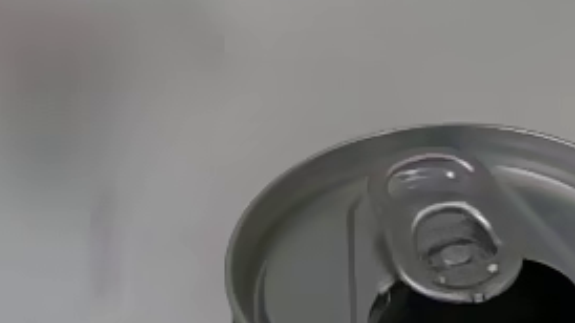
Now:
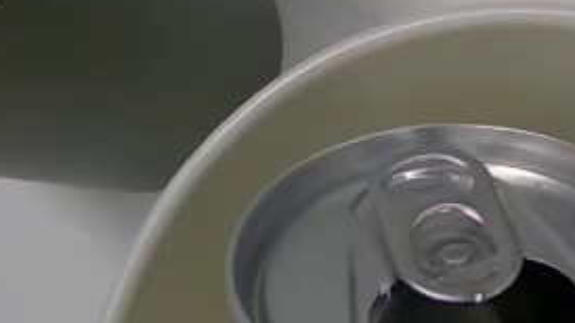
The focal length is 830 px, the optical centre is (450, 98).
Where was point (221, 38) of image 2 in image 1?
out of view
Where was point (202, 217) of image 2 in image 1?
out of view
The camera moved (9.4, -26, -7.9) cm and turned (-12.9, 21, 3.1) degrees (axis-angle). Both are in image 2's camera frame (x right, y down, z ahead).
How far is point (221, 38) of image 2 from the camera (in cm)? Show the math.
Same point in image 1: out of view, so can't triangulate
Depth by eye ≈ 39.0 cm
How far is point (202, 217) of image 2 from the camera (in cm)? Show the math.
Same point in image 1: out of view, so can't triangulate
Depth by eye ≈ 22.4 cm
